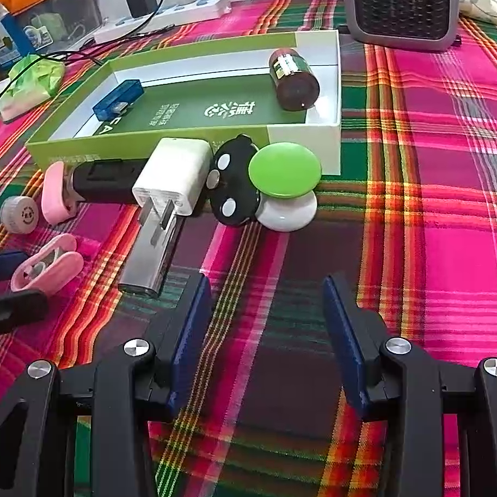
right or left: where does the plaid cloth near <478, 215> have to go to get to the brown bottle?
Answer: Left.
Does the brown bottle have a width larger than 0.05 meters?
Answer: No.
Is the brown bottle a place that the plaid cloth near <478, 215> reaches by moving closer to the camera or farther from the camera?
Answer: Farther.
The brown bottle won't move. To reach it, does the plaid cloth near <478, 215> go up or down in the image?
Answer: Up.
